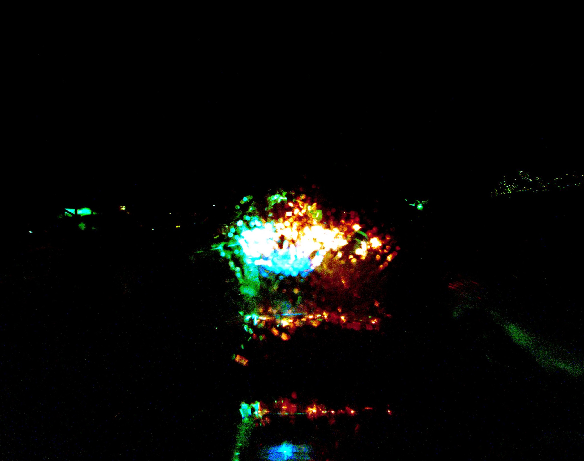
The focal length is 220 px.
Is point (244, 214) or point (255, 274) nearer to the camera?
point (255, 274)

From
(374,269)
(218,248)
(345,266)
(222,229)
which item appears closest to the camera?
(374,269)

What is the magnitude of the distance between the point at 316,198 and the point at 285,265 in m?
45.0

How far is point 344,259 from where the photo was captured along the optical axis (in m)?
10.4

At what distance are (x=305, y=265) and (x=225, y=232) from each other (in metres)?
30.3

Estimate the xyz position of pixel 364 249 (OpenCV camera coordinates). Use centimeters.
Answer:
(321, 96, 1022)

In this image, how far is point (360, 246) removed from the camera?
1024 centimetres

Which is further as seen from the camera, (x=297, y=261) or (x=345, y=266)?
(x=345, y=266)

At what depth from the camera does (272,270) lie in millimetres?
6205

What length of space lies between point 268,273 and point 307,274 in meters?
1.11

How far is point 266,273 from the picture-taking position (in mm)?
6223

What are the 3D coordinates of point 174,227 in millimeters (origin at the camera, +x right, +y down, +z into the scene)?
(-10557, -160, 18933)

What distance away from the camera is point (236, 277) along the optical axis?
281 inches

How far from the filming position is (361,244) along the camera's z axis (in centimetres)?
1028

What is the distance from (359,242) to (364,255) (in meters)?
0.64

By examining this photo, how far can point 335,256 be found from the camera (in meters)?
12.8

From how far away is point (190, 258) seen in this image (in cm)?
1268

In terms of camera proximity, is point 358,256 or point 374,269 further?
point 358,256

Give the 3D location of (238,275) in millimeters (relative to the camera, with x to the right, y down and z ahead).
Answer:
(-1983, 1578, 7495)

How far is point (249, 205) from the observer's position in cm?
1589

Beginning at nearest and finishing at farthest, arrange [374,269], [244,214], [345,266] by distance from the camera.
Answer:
[374,269], [345,266], [244,214]

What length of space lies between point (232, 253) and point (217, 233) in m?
17.9

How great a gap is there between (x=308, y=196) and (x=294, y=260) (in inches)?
1766
